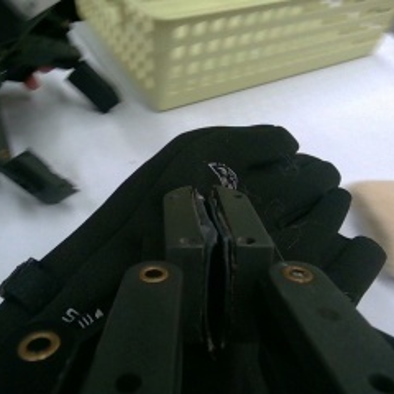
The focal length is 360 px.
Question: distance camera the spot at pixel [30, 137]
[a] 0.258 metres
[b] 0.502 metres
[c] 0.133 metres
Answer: a

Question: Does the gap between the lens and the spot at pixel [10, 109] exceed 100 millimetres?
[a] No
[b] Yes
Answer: b

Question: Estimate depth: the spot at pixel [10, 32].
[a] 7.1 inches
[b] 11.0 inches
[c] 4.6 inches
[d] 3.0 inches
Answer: a

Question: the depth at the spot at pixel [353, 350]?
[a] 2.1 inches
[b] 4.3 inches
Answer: a

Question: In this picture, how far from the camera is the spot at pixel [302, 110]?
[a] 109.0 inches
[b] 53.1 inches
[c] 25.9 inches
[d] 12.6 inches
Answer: d

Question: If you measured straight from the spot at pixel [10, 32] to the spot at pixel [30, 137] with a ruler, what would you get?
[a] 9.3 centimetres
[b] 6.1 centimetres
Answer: a

